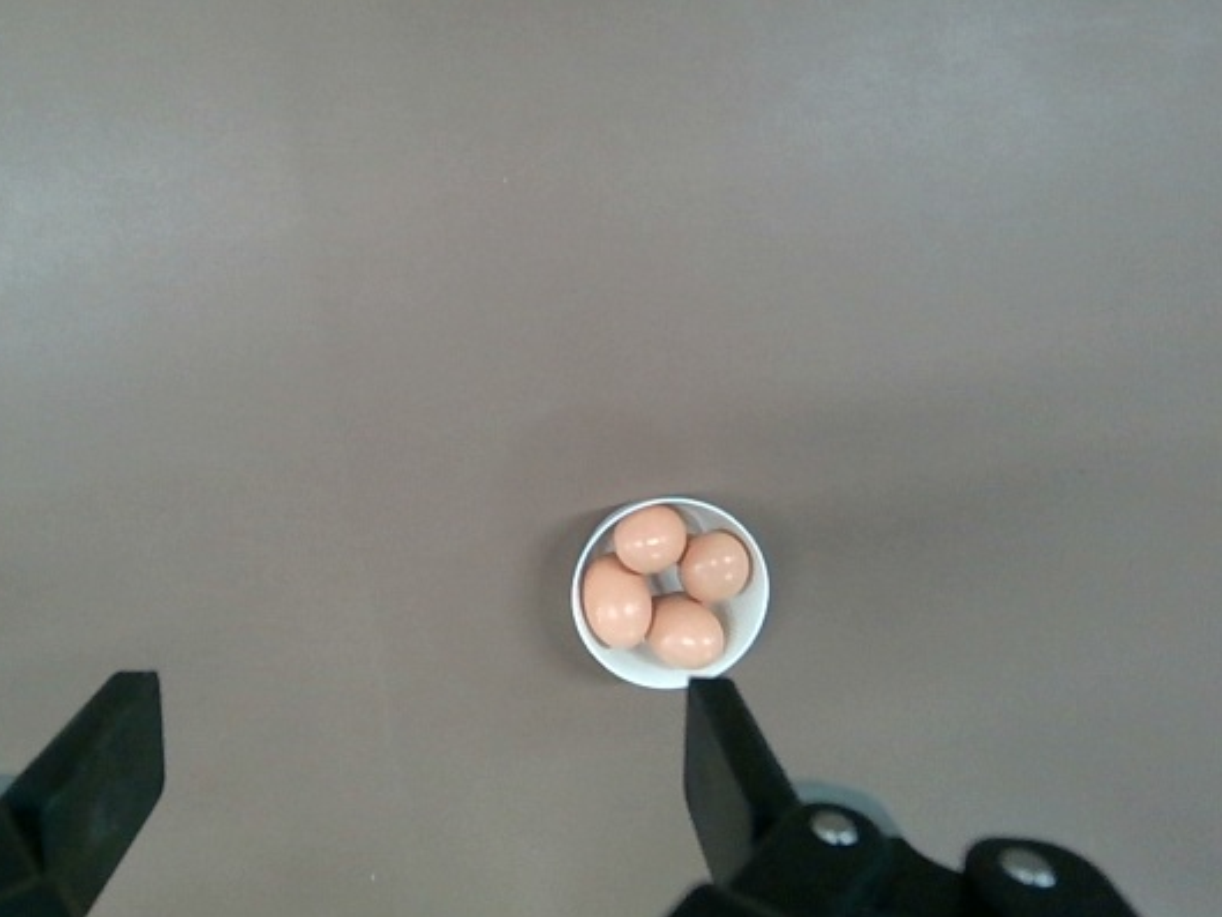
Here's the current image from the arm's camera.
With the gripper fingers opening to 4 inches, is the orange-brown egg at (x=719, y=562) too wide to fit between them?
No.
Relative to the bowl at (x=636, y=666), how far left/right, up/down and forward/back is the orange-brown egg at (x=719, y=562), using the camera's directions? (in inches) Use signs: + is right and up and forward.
(1.9, 2.6, -0.3)
